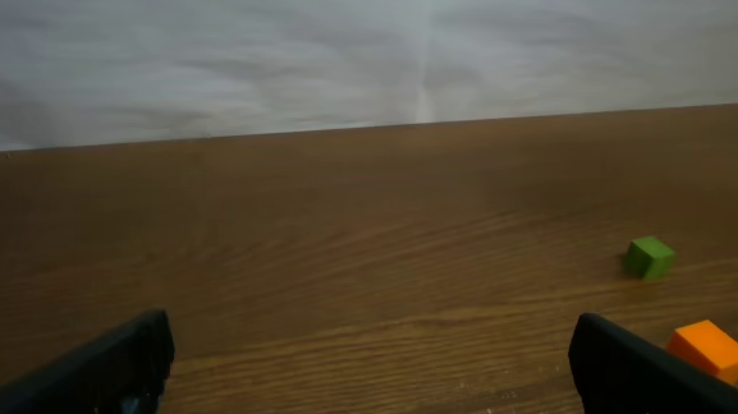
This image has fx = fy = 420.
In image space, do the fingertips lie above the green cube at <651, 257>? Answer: no
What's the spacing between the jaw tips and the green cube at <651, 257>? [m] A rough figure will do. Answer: 0.37 m
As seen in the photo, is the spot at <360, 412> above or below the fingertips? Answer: below
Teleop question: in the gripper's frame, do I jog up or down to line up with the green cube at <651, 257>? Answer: down
